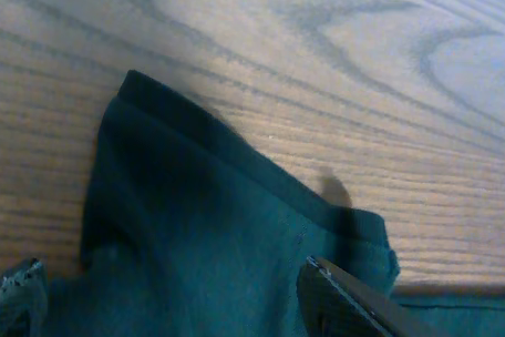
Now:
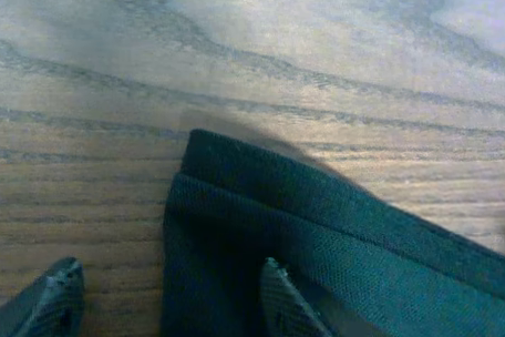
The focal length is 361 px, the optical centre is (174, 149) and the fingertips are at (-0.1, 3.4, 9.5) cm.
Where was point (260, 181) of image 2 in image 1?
[174, 115]
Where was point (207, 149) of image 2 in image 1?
[139, 85]
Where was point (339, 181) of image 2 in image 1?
[227, 127]
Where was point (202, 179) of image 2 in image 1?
[131, 104]
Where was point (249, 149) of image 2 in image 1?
[170, 92]
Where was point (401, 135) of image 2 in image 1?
[274, 106]
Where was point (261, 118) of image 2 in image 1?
[182, 73]
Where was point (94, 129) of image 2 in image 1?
[58, 55]
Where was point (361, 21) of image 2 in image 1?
[269, 19]
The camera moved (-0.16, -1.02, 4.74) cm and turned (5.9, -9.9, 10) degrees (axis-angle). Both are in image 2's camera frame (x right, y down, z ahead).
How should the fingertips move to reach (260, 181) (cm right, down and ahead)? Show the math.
Same point in image 1: (174, 115)
Lens distortion: small
Corrected for the turn = (174, 115) rotated by (-5.9, 9.9, -10) degrees = (234, 147)
Parallax in y = 147 − 181 = -34 px
Pixels from centre = 147 − 149 = -2 px
Depth = (focal length × move down − pixels from centre × move ahead) / parallax = (361 × (-1.02) − (-2) × 4.74) / (-34) = (-368.22 − (-9.48)) / (-34) = -358.74 / (-34) = 10.6 cm
Right of the camera = (x − centre x) × depth / focal length = (260 − 174) × 10.6 / 361 = 2.5 cm
Down from the camera = (y − centre y) × depth / focal length = (181 − 149) × 10.6 / 361 = 0.9 cm
From the fingertips = (right, down, depth) − fingertips = (2.5, 0.9, 10.6) − (-0.1, 3.4, 9.5) = (2.6, -2.5, 1.1) cm
Between the fingers? no
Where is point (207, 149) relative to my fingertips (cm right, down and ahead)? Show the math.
Same point in image 1: (139, 85)
Lens distortion: small
Corrected for the turn = (139, 85) rotated by (-5.9, 9.9, -10) degrees = (194, 124)
Parallax in y = 124 − 149 = -25 px
Pixels from centre = 124 − 149 = -25 px
Depth = (focal length × move down − pixels from centre × move ahead) / parallax = (361 × (-1.02) − (-25) × 4.74) / (-25) = (-368.22 − (-118.5)) / (-25) = -249.72 / (-25) = 10.0 cm
Right of the camera = (x − centre x) × depth / focal length = (207 − 174) × 10.0 / 361 = 0.9 cm
Down from the camera = (y − centre y) × depth / focal length = (149 − 149) × 10.0 / 361 = 0.0 cm
From the fingertips = (right, down, depth) − fingertips = (0.9, 0.0, 10.0) − (-0.1, 3.4, 9.5) = (1.0, -3.4, 0.5) cm
Between the fingers? no
